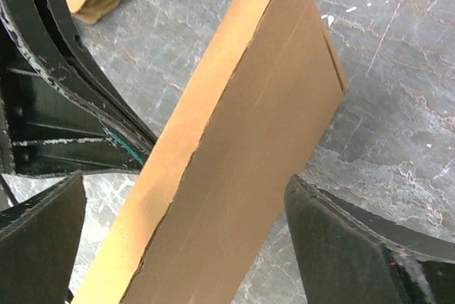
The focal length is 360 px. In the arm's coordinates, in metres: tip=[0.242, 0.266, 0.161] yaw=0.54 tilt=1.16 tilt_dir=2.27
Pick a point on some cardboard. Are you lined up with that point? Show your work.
Cardboard: at (262, 96)
Going straight down, the gripper lands at: (204, 187)
Gap right in the picture ≈ 0.028 m
Gap up in the picture ≈ 0.046 m
Picture right, in the arm's axes = (cos(yaw), sin(yaw)) = (cos(0.54), sin(0.54)) = (0.858, 0.514)
Picture up, in the arm's axes = (-sin(yaw), cos(yaw)) = (-0.514, 0.858)
Move = gap right × picture right + gap up × picture up = 0.028 × (0.858, 0.514) + 0.046 × (-0.514, 0.858) = (0.000, 0.054) m
Target = tip + move = (0.242, 0.266) + (0.000, 0.054) = (0.242, 0.320) m
Length of the move = √(0.000² + 0.054²) = 0.054 m
Lined up (within 0.02 m)? 0.054 ≥ 0.02, so no
